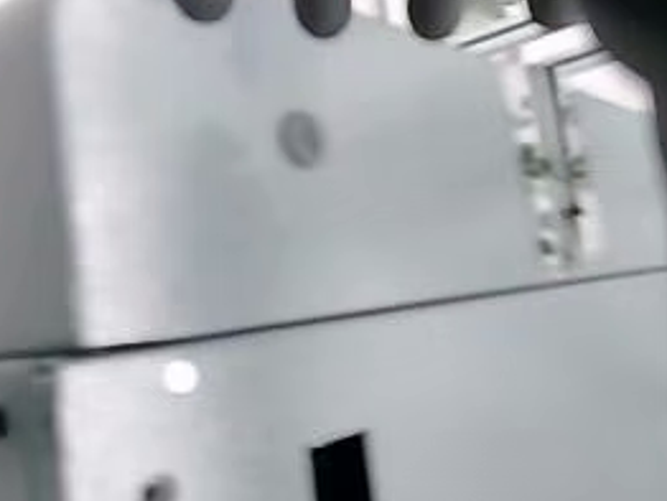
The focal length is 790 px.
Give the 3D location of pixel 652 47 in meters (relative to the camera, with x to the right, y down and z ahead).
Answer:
(0.027, -0.017, 0.066)

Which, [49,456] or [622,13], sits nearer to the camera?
[622,13]

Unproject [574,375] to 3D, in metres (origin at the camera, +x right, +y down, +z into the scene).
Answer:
(0.133, 0.070, 0.429)

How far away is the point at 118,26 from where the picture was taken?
0.258 metres

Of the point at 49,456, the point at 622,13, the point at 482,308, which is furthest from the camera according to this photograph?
the point at 482,308

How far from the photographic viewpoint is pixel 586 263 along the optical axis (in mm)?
467

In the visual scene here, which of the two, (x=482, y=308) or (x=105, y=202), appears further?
(x=482, y=308)

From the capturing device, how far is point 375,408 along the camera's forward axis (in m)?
0.308

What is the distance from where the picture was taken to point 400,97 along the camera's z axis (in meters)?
0.360

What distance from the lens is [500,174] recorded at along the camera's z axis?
1.349 feet

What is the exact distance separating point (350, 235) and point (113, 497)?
13.4 centimetres

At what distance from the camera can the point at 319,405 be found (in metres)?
0.288

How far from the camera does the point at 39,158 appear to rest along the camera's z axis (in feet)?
0.795

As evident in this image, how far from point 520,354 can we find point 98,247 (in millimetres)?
231

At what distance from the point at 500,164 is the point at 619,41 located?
0.351 m

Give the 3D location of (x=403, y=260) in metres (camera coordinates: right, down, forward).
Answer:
(0.030, 0.005, 0.337)

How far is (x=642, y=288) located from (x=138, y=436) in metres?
0.392

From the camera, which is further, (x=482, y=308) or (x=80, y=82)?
(x=482, y=308)

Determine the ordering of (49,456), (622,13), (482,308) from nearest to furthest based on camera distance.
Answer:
(622,13)
(49,456)
(482,308)

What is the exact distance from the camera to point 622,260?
506 mm

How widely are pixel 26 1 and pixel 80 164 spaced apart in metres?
0.062

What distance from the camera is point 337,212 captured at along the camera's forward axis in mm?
313

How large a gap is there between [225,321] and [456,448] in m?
0.135
